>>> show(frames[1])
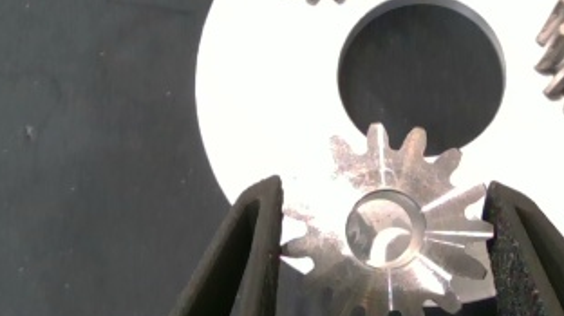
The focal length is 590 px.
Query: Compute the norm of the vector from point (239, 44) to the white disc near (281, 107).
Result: About 24 mm
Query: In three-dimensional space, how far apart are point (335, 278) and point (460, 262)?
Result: About 24 mm
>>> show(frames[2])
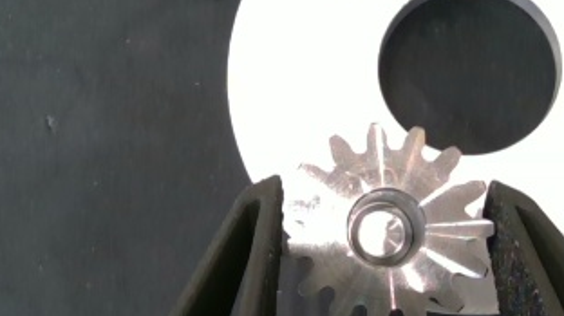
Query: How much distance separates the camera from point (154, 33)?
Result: About 192 mm
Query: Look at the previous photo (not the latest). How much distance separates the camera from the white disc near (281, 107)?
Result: About 185 mm
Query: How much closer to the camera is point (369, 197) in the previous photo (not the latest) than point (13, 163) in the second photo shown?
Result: 81 mm
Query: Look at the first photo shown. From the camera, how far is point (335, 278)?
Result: About 109 mm
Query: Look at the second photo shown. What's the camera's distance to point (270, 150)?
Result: About 173 mm
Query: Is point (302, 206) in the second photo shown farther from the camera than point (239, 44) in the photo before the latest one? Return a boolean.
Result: False
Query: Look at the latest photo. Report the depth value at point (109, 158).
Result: About 188 mm
